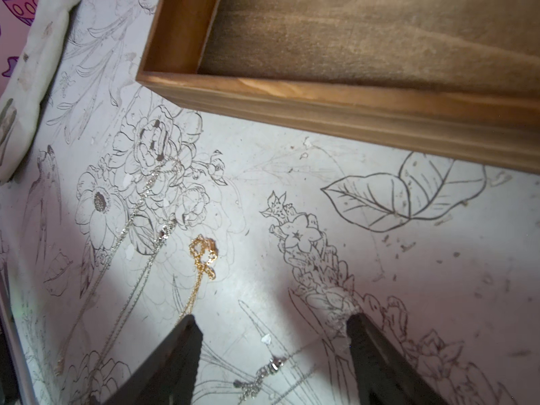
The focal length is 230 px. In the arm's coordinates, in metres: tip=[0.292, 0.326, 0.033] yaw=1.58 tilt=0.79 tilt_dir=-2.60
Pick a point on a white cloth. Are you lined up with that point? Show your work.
White cloth: at (12, 131)
Going straight down, the gripper lands at: (295, 313)
Gap right in the picture ≈ -0.389 m
Gap up in the picture ≈ 0.166 m
Picture right, in the arm's axes = (cos(yaw), sin(yaw)) = (cos(1.58), sin(1.58)) = (-0.009, 1.000)
Picture up, in the arm's axes = (-sin(yaw), cos(yaw)) = (-1.000, -0.009)
Move = gap right × picture right + gap up × picture up = -0.389 × (-0.009, 1.000) + 0.166 × (-1.000, -0.009) = (-0.162, -0.390) m
Goal = tip + move = (0.292, 0.326) + (-0.162, -0.390) = (0.130, -0.064) m
Length of the move = √((-0.162)² + (-0.390)²) = 0.422 m
Lined up (within 0.02 m)? 0.422 ≥ 0.02, so no
